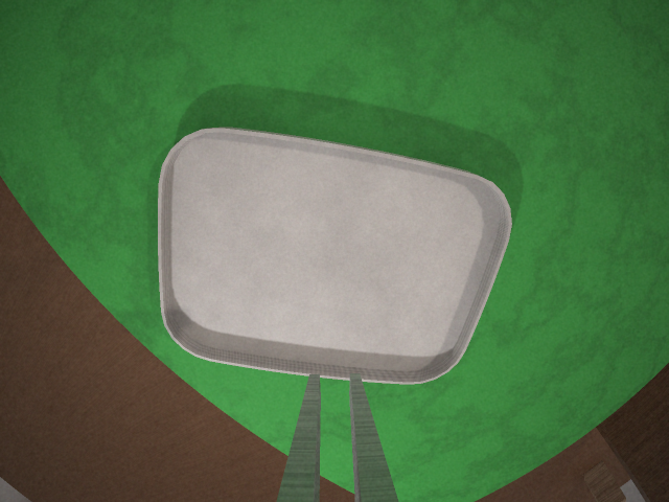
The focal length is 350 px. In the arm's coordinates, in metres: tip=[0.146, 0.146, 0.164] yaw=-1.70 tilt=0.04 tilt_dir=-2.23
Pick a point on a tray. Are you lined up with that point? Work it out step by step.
Tray: at (324, 255)
Going straight down, the gripper lands at: (327, 272)
Error right in the picture ≈ -0.003 m
Error up in the picture ≈ 0.012 m
Picture right, in the arm's axes = (cos(yaw), sin(yaw)) = (cos(-1.70), sin(-1.70)) = (-0.129, -0.992)
Picture up, in the arm's axes = (-sin(yaw), cos(yaw)) = (0.992, -0.129)
Move = error right · picture right + error up · picture up = -0.003 · (-0.129, -0.992) + 0.012 · (0.992, -0.129) = (0.012, 0.001) m
New position = tip + move = (0.146, 0.146) + (0.012, 0.001) = (0.158, 0.147) m
Distance to move = √(0.012² + 0.001²) = 0.012 m
Lined up (within 0.02 m)? 0.012 < 0.02, so yes
